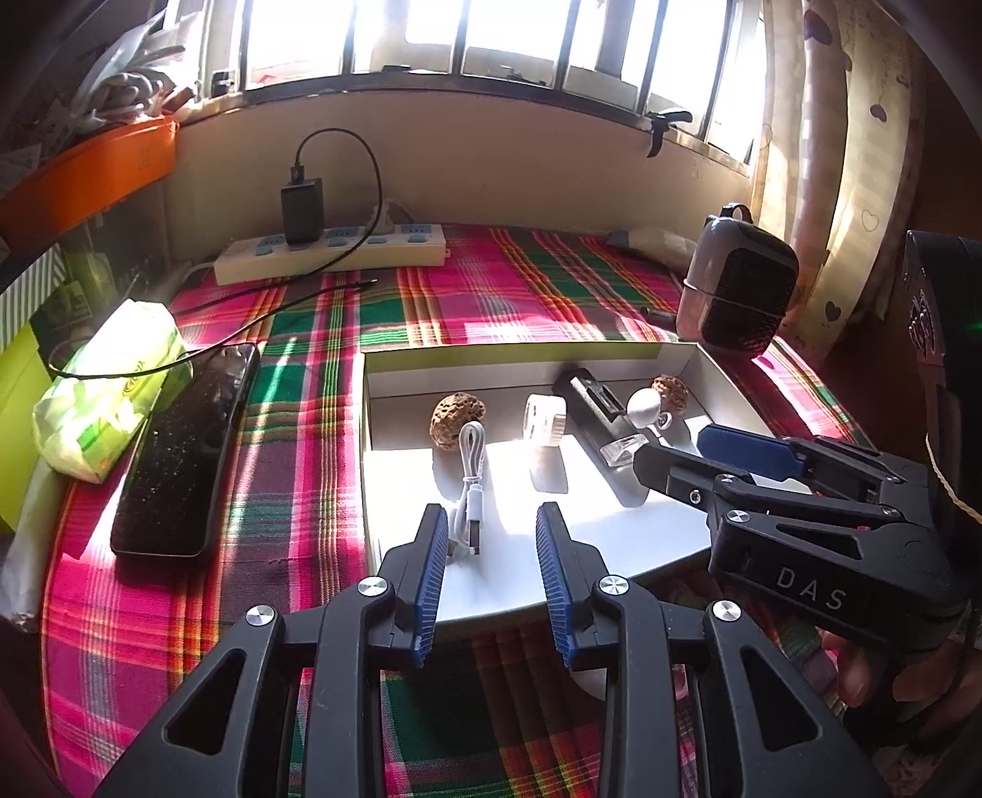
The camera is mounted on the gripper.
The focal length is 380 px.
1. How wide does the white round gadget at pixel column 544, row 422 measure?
21 mm
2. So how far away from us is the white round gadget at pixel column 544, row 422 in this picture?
194 mm
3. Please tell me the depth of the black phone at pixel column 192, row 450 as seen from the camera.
163 mm
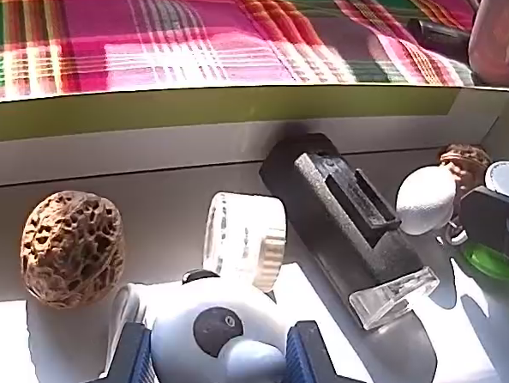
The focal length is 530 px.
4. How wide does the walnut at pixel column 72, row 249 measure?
27 mm
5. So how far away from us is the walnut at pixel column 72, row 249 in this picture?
124 mm
